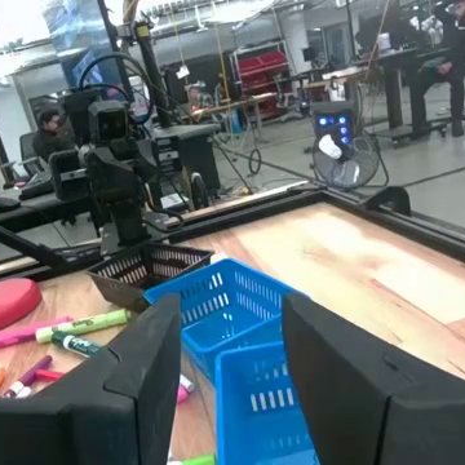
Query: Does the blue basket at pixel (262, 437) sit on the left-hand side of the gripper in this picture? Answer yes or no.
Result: No
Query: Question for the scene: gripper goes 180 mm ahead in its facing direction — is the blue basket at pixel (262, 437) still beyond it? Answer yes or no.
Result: No
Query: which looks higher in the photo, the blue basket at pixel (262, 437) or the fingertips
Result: The fingertips
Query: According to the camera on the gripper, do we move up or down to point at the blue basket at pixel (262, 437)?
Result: down
